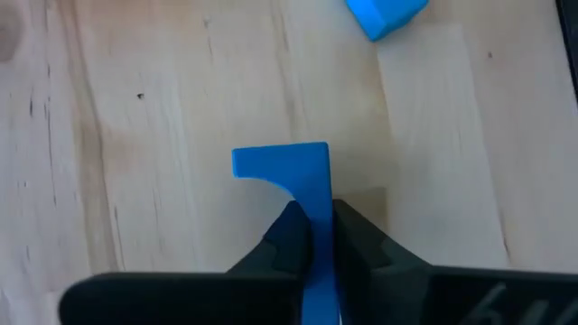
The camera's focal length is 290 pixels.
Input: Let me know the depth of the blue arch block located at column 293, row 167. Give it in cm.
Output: 8.7cm
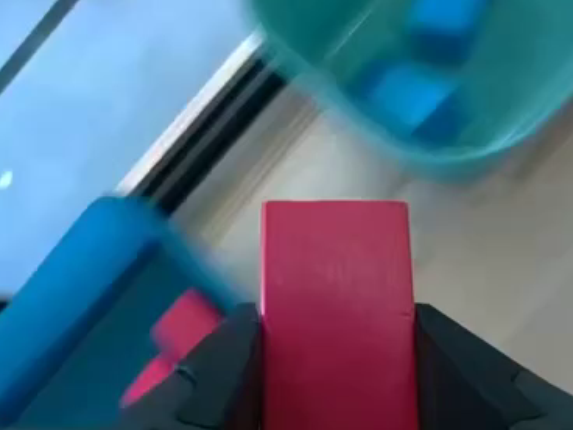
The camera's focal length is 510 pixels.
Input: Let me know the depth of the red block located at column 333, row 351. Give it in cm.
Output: 9.0cm
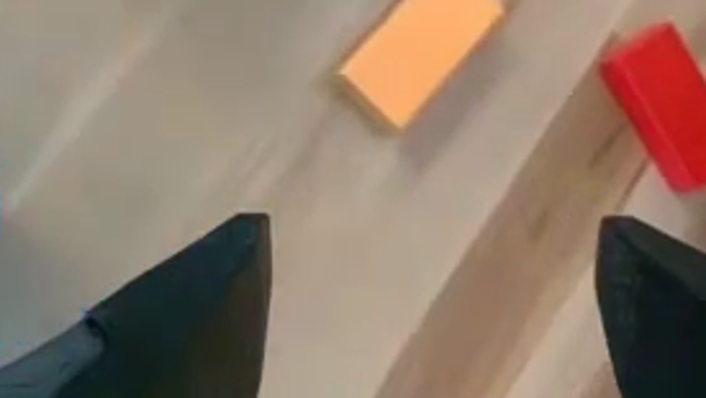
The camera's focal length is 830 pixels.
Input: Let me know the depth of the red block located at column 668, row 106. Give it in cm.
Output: 31.1cm
